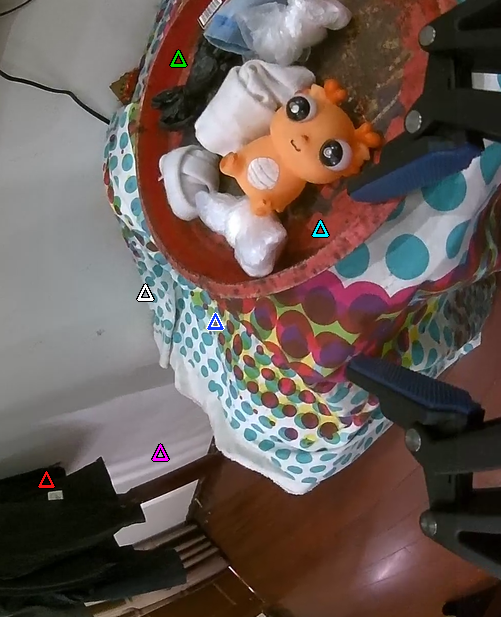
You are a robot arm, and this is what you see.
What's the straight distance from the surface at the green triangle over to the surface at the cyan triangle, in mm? Around 272mm
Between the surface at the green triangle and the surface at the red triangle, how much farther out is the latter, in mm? Around 439mm
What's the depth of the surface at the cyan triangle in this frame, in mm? Around 186mm
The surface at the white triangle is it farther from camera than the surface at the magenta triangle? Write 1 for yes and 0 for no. 0
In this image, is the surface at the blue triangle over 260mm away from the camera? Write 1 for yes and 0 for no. 1
